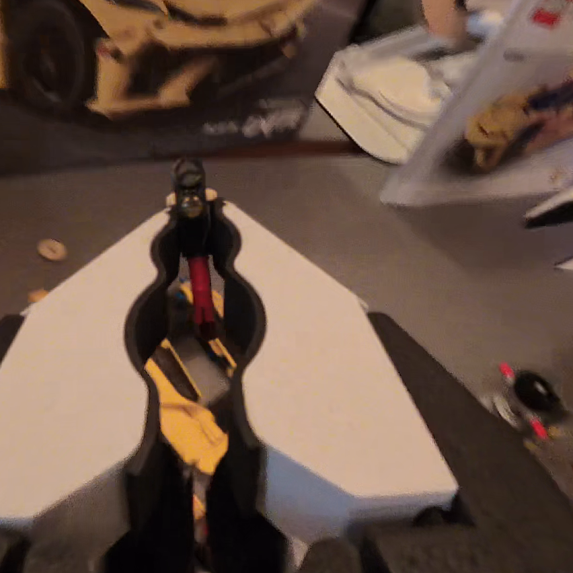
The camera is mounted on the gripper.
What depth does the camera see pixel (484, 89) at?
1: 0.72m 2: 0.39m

2

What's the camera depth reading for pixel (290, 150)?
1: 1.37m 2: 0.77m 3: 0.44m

3

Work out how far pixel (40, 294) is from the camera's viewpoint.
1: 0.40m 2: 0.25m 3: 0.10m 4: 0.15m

2

